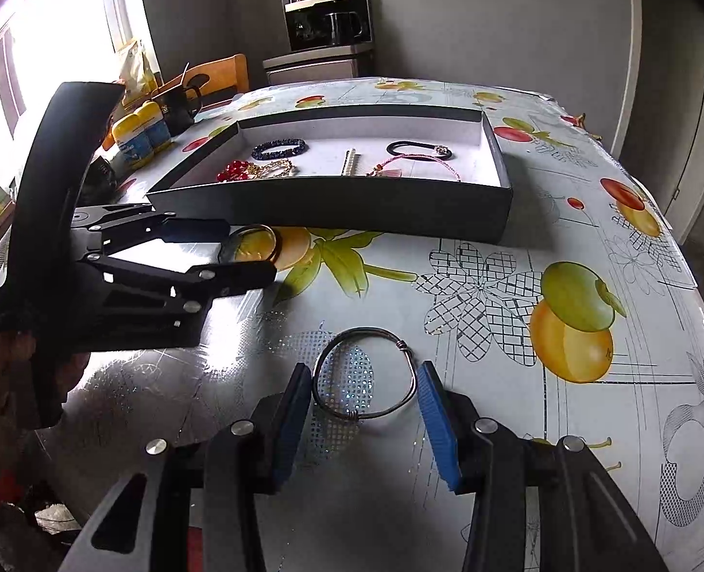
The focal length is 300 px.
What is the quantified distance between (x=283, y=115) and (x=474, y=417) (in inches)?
13.92

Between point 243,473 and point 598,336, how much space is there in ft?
0.577

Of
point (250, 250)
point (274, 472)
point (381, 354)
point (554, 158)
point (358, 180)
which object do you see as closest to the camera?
point (274, 472)

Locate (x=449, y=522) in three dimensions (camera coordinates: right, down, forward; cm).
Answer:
(3.6, 9.0, 8.2)

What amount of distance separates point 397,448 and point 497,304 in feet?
0.298

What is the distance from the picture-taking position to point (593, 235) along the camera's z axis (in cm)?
17.2

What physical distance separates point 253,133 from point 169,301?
305 mm

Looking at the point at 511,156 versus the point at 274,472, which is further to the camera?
the point at 511,156

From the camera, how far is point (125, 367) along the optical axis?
5.85 inches

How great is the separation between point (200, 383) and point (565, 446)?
6.35 inches

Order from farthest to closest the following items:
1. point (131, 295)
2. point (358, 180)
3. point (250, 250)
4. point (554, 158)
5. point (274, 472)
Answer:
point (554, 158)
point (250, 250)
point (358, 180)
point (131, 295)
point (274, 472)

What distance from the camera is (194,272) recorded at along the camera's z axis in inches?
5.01

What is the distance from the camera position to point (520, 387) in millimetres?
114

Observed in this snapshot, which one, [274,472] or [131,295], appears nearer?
[274,472]

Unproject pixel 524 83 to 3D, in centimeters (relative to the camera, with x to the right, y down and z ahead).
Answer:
(79.4, -96.7, 98.3)

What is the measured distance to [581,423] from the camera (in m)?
0.095

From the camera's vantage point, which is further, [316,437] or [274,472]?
[316,437]

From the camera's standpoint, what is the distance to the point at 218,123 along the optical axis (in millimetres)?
502

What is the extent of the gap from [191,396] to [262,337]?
0.052m

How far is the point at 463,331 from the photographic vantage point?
13.9 centimetres

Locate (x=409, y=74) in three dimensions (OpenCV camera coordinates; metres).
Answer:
(0.266, -1.023, 1.152)

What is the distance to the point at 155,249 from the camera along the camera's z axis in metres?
0.229

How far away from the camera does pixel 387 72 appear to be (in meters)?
1.177
